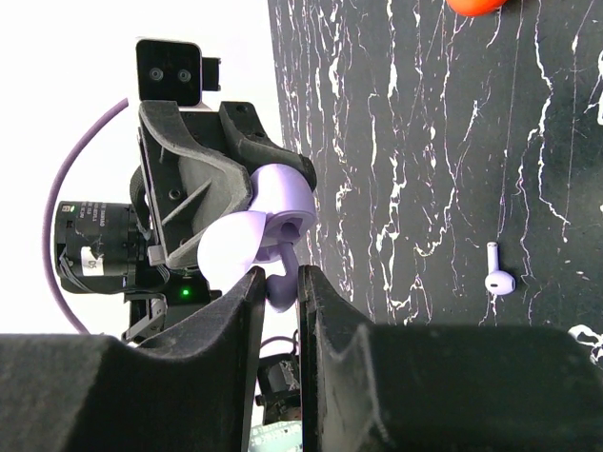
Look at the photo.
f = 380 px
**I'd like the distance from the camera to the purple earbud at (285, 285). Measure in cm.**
14 centimetres.

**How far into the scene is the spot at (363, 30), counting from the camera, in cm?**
35 centimetres.

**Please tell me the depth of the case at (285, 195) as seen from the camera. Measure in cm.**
14 centimetres.

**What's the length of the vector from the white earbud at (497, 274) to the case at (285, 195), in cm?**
16 centimetres.

